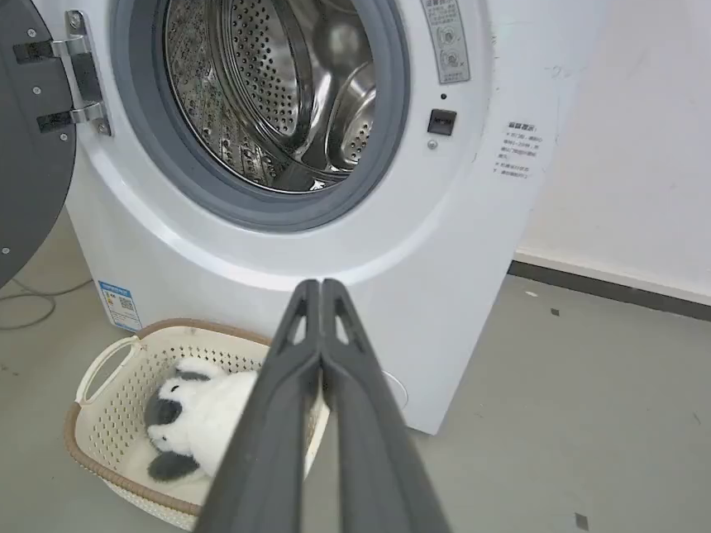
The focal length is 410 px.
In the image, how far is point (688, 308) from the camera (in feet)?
3.16

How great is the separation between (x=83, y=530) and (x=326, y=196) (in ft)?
1.79

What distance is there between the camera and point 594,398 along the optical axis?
77.6cm

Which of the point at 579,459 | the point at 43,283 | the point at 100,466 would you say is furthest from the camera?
the point at 43,283

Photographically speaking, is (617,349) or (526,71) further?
(617,349)

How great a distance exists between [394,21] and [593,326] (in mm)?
822

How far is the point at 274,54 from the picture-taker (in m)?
0.77

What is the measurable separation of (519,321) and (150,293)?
74.6 cm

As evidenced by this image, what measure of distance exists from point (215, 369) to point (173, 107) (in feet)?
1.27

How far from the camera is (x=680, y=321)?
97.0cm

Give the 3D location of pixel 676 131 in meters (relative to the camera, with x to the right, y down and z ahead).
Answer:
(0.585, -0.246, 0.784)

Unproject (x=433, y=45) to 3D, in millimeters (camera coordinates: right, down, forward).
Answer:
(67, -191, 357)

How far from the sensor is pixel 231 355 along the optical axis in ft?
2.00

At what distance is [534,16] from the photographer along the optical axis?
31.4 centimetres

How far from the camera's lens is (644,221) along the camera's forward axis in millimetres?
886

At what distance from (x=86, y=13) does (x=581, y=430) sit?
0.93 m

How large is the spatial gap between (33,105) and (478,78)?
0.46m

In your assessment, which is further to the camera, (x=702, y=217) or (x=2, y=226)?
(x=702, y=217)

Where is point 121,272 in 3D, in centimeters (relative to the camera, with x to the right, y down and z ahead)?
(-38.5, 0.9, 63.1)

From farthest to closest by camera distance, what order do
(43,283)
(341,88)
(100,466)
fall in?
(43,283), (341,88), (100,466)

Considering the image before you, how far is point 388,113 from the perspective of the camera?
395 mm

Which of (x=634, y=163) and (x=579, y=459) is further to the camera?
(x=634, y=163)

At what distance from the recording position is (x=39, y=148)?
431 millimetres
